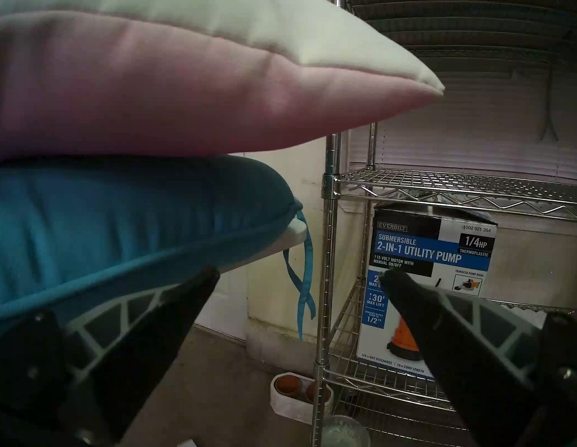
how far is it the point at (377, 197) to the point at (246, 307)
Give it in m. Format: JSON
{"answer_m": 1.086}
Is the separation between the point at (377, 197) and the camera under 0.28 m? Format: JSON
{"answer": false}
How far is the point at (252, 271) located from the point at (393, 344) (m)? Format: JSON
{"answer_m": 0.854}
